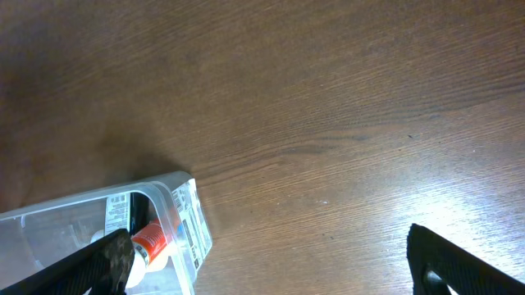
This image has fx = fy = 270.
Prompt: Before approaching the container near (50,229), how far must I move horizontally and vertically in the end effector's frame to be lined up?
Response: left 31cm / down 20cm

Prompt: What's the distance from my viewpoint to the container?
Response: approx. 39cm

